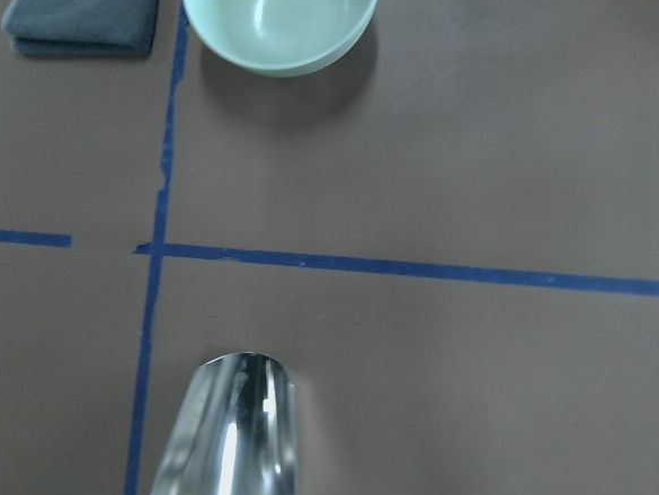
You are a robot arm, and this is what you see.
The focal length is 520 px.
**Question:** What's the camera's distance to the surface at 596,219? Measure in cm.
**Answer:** The surface at 596,219 lies at roughly 34.6 cm from the camera.

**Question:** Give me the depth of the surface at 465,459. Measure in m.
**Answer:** From the viewpoint of this photo, the surface at 465,459 is 0.350 m away.

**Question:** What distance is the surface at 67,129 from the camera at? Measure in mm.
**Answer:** The range from the camera to the surface at 67,129 is 416 mm.

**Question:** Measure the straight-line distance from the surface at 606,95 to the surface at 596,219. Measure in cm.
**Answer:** The surface at 596,219 lies at a distance from the surface at 606,95 of about 8.5 cm.

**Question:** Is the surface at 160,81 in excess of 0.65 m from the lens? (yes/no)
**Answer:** no

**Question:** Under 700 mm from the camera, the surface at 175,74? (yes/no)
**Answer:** yes

